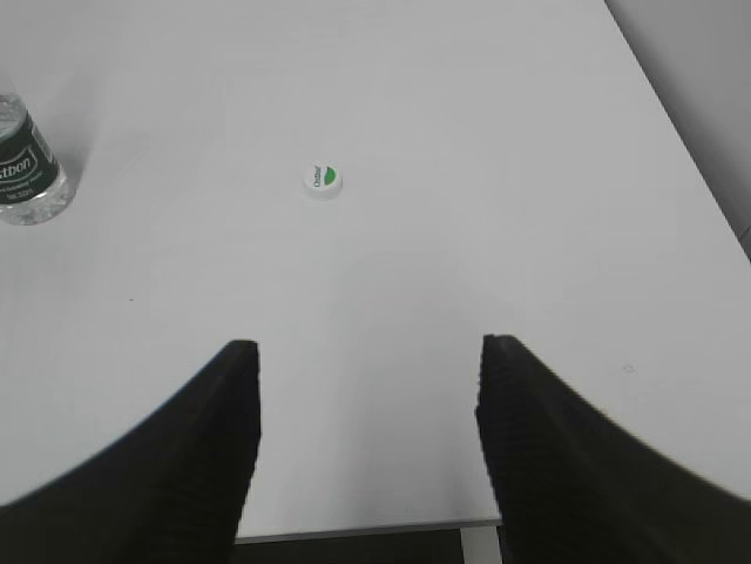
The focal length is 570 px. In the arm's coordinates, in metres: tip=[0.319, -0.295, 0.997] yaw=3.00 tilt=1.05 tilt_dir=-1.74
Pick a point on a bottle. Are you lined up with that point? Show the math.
Bottle: pixel (38, 190)
Spot straight below the gripper: (344, 563)
Offset right in the image ≈ -0.228 m
Offset up in the image ≈ 0.248 m
Image right, in the arm's axes = (cos(yaw), sin(yaw)) = (cos(3.00), sin(3.00)) = (-0.990, 0.141)
Image up, in the arm's axes = (-sin(yaw), cos(yaw)) = (-0.141, -0.990)
Move = offset right × image right + offset up × image up = -0.228 × (-0.990, 0.141) + 0.248 × (-0.141, -0.990) = (0.191, -0.278) m
Goal = tip + move = (0.319, -0.295) + (0.191, -0.278) = (0.510, -0.573) m
Distance to move = √(0.191² + (-0.278)²) = 0.337 m
Lined up (within 0.02 m)? 0.337 ≥ 0.02, so no
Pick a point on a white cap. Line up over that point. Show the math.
White cap: pixel (322, 179)
Spot straight below the gripper: (344, 563)
Offset right in the image ≈ -0.021 m
Offset up in the image ≈ 0.278 m
Image right, in the arm's axes = (cos(yaw), sin(yaw)) = (cos(3.00), sin(3.00)) = (-0.990, 0.141)
Image up, in the arm's axes = (-sin(yaw), cos(yaw)) = (-0.141, -0.990)
Move = offset right × image right + offset up × image up = -0.021 × (-0.990, 0.141) + 0.278 × (-0.141, -0.990) = (-0.018, -0.278) m
Goal = tip + move = (0.319, -0.295) + (-0.018, -0.278) = (0.301, -0.573) m
Distance to move = √((-0.018)² + (-0.278)²) = 0.279 m
Already lined up (within 0.02 m)? 0.279 ≥ 0.02, so no
